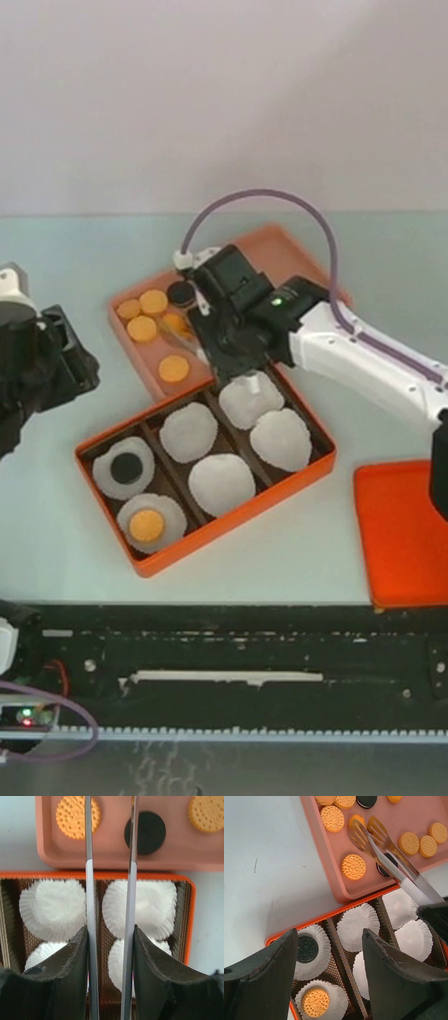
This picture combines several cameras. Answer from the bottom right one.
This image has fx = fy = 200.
Which is nearer the fingertip pads, the black cookie at (307, 949) or the orange cookie at (315, 1002)? -> the black cookie
